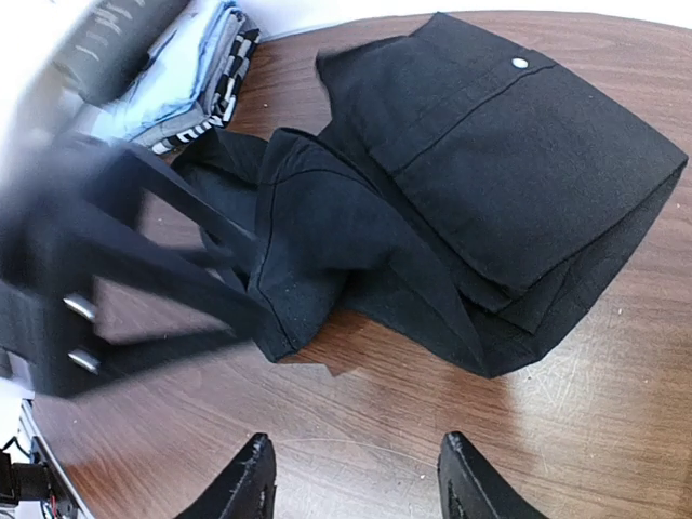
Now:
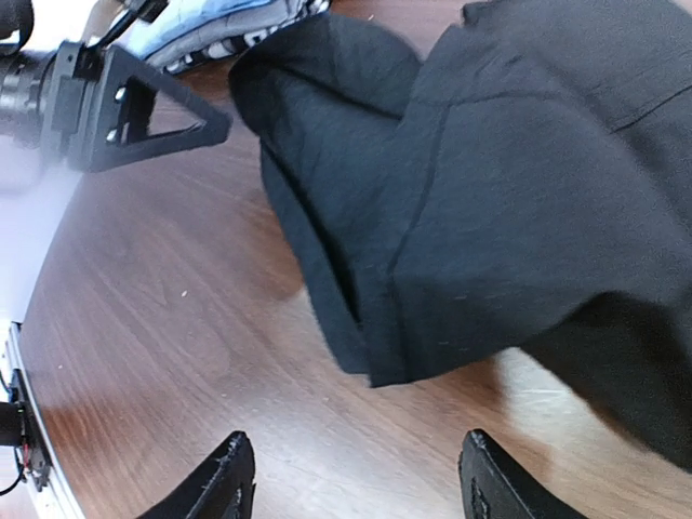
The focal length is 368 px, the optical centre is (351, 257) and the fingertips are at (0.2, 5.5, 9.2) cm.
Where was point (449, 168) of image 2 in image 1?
[278, 221]
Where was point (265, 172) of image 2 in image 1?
[204, 239]
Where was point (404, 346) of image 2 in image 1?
[282, 328]
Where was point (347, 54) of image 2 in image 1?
[232, 155]
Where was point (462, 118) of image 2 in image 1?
[281, 191]
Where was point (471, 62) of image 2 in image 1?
[283, 155]
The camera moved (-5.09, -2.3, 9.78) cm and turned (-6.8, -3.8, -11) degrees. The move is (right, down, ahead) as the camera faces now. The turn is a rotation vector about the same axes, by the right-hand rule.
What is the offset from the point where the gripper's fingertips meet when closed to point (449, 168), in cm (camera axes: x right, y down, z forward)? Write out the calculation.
Same point in image 1: (278, 221)
Lens distortion: small
Corrected for the turn = (278, 221) rotated by (6.8, 3.8, 11) degrees = (314, 166)
Shift in x = 314 − 449 = -135 px
Pixels from centre = 314 − 351 = -37 px
Depth = (focal length × move right − pixels from centre × move ahead) / shift = (368 × (-5.09) − (-37) × 9.78) / (-135) = (-1873.12 − (-361.86)) / (-135) = -1511.26 / (-135) = 11.2 cm
Right of the camera = (x − centre x) × depth / focal length = (449 − 351) × 11.2 / 368 = 3.0 cm
Down from the camera = (y − centre y) × depth / focal length = (168 − 257) × 11.2 / 368 = -2.7 cm
From the fingertips = (right, down, depth) − fingertips = (3.0, -2.7, 11.2) − (0.2, 5.5, 9.2) = (2.8, -8.2, 2.0) cm
Between the fingers? no
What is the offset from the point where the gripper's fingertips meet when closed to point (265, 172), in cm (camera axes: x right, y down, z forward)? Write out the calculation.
Same point in image 1: (204, 239)
Lens distortion: too large to triangulate
Estimated depth ≈ 23.6 cm
Right of the camera ≈ -5.7 cm
Down from the camera ≈ -5.7 cm
From the fingertips = (right, down, depth) − fingertips = (-5.7, -5.7, 23.6) − (0.2, 5.5, 9.2) = (-5.9, -11.2, 14.4) cm
Between the fingers? no
